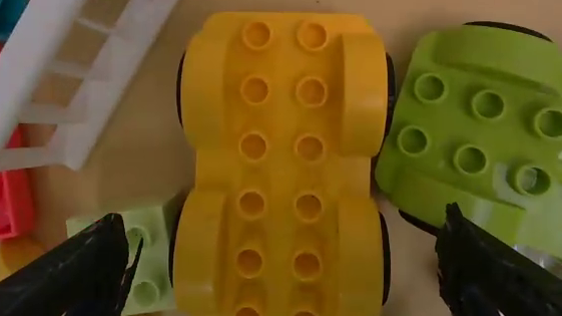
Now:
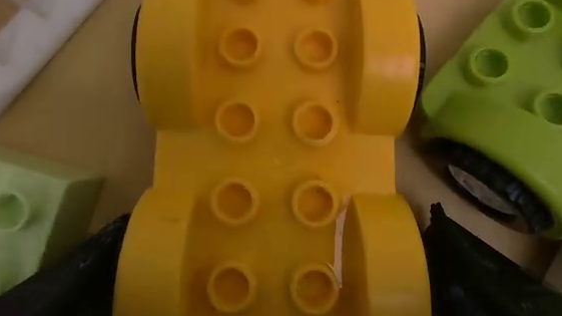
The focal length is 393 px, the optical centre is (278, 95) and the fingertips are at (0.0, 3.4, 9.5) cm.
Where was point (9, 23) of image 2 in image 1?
[78, 92]
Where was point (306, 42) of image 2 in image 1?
[304, 88]
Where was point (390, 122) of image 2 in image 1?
[366, 147]
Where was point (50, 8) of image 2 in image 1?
[107, 73]
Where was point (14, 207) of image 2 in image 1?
[140, 234]
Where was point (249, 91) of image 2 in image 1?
[262, 125]
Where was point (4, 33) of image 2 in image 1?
[76, 100]
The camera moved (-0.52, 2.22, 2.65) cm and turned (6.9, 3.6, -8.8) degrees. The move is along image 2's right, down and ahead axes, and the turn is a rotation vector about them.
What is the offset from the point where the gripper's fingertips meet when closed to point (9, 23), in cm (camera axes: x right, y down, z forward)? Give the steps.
Match in image 1: (78, 92)
Lens distortion: small
With the camera's turn undone = (78, 92) rotated by (-6.9, -3.6, 8.8) degrees = (45, 106)
Shift in y = 106 - 23 = 83 px
Pixels from centre = 106 - 95 = 11 px
Depth = (focal length * move down - pixels from centre * move ahead) / shift = (393 * 2.22 - 11 * 2.65) / 83 = (872.46 - 29.15) / 83 = 843.31 / 83 = 10.2 cm
Right of the camera = (x - centre x) * depth / focal length = (9 - 278) * 10.2 / 393 = -7.0 cm
Down from the camera = (y - centre y) * depth / focal length = (23 - 95) * 10.2 / 393 = -1.9 cm
From the fingertips = (right, down, depth) - fingertips = (-7.0, -1.9, 10.2) - (0.0, 3.4, 9.5) = (-7.0, -5.3, 0.7) cm
Between the fingers? no
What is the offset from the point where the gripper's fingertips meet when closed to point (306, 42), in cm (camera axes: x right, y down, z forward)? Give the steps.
Match in image 1: (304, 88)
Lens distortion: small
With the camera's turn undone = (304, 88) rotated by (-6.9, -3.6, 8.8) degrees = (277, 137)
Shift in y = 137 - 42 = 95 px
Pixels from centre = 137 - 95 = 42 px
Depth = (focal length * move down - pixels from centre * move ahead) / shift = (393 * 2.22 - 42 * 2.65) / 95 = (872.46 - 111.3) / 95 = 761.16 / 95 = 8.0 cm
Right of the camera = (x - centre x) * depth / focal length = (306 - 278) * 8.0 / 393 = 0.6 cm
Down from the camera = (y - centre y) * depth / focal length = (42 - 95) * 8.0 / 393 = -1.1 cm
From the fingertips = (right, down, depth) - fingertips = (0.6, -1.1, 8.0) - (0.0, 3.4, 9.5) = (0.6, -4.5, -1.5) cm
Between the fingers? no
